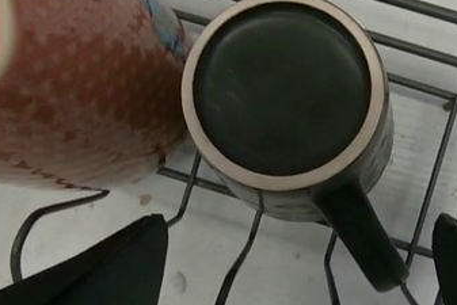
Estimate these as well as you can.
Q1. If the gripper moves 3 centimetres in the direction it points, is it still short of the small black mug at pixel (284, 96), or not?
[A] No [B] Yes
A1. A

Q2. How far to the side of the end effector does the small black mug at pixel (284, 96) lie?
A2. 0.3 centimetres to the left

